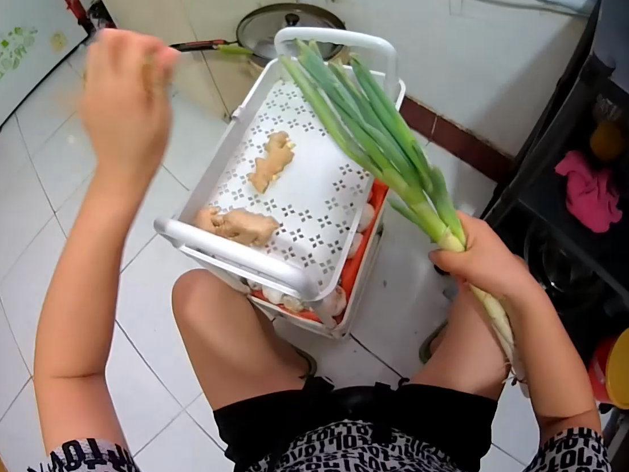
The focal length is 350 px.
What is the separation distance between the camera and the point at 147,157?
24.2cm

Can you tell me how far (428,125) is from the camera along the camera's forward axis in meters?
1.096

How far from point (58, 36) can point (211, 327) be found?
207.7 centimetres

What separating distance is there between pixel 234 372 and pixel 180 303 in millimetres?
156

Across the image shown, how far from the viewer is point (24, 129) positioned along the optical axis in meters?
1.470

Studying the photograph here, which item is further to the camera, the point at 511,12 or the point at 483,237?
the point at 511,12

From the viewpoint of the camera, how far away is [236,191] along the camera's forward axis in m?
0.485

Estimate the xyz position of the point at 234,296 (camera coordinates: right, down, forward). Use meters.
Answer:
(-0.134, 0.105, 0.582)

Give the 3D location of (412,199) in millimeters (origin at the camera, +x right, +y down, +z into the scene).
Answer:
(107, -38, 372)

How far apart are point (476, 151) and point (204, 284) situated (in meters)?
0.940

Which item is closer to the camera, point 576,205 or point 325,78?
point 325,78

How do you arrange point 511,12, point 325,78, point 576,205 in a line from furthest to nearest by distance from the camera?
point 511,12
point 576,205
point 325,78

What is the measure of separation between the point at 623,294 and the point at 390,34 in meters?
0.892

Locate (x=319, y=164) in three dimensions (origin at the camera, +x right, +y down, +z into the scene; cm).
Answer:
(0.7, -9.9, 48.4)

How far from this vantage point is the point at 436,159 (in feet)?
3.621

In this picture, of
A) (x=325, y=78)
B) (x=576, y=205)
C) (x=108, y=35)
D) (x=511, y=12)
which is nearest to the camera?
(x=108, y=35)

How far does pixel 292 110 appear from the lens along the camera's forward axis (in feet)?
1.736

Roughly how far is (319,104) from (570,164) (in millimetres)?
466

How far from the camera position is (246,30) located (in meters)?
0.866

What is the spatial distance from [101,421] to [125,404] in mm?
867

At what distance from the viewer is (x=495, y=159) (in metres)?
1.018

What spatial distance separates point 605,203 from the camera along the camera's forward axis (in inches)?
18.11
